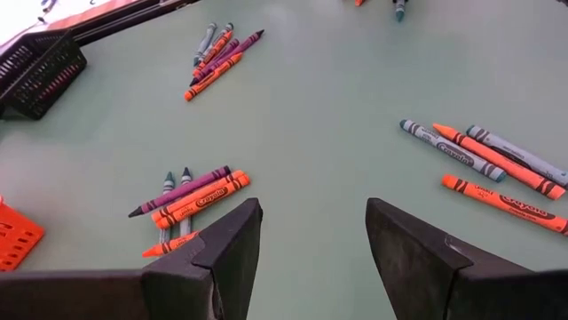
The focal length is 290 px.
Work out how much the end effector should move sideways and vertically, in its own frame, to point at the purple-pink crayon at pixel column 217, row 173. Left 2.9 in, down 1.8 in.
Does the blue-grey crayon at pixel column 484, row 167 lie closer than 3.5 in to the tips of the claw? No.
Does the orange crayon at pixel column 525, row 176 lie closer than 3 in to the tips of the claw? No.
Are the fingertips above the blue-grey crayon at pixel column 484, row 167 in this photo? No.
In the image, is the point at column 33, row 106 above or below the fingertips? Above.
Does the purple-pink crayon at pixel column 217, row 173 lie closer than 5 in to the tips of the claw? No.
